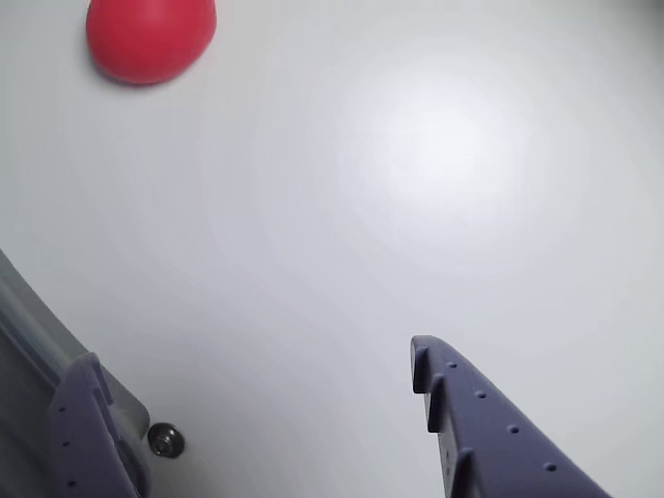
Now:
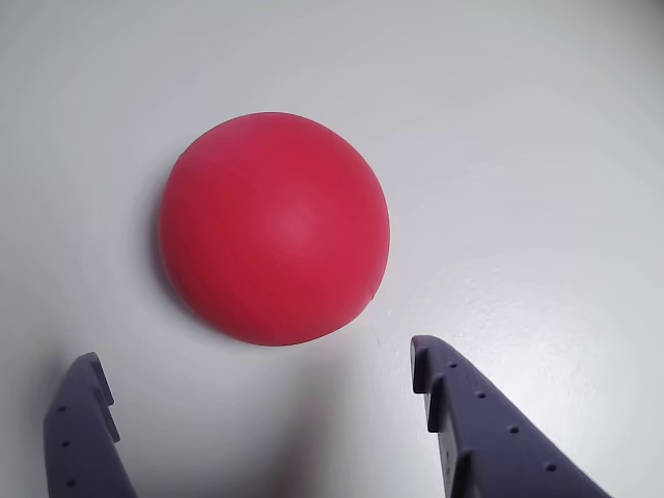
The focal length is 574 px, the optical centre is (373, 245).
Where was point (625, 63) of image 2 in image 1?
out of view
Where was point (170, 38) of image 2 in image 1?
out of view
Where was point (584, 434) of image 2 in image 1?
[390, 130]
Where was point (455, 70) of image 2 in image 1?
out of view
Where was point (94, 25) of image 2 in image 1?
out of view
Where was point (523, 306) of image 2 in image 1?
[330, 50]
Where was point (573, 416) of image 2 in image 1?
[378, 118]
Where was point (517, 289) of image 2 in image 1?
[325, 40]
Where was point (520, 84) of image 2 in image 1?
out of view
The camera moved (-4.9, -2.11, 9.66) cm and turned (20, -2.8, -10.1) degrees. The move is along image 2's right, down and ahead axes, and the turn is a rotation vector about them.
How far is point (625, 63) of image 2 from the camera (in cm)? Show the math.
Same point in image 1: out of view, so can't triangulate
Depth ≈ 22.5 cm
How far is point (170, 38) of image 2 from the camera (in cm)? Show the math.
Same point in image 1: out of view, so can't triangulate
Depth ≈ 22.5 cm
